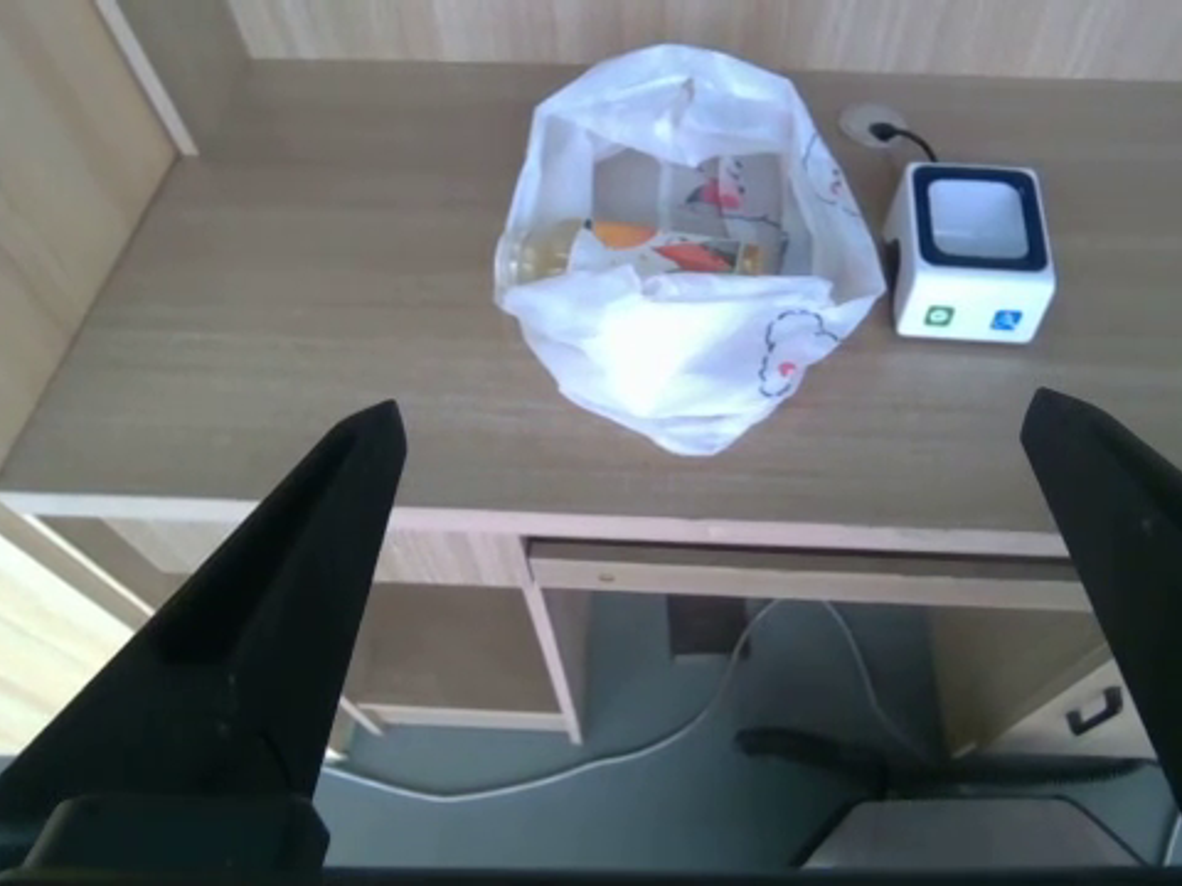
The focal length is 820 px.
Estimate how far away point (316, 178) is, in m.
0.66
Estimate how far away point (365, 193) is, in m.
0.65
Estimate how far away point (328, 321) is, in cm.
57.7
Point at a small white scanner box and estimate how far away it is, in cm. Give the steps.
Position in the image: (966, 235)
Edges: (962, 337), (974, 165)
Apparent span = √((974 − 962)² + (337 − 165)²) = 172 px
Physical span ≈ 12.2 cm
Depth = focal length × physical span / apparent span = 820 × 12.2 / 172 = 58.2 cm
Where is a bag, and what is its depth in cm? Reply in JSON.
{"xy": [675, 146], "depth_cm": 62.4}
